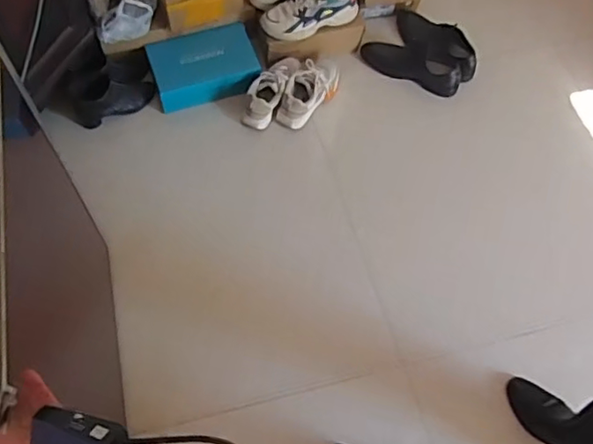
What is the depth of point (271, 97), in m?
1.633
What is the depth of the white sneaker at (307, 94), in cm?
171.2
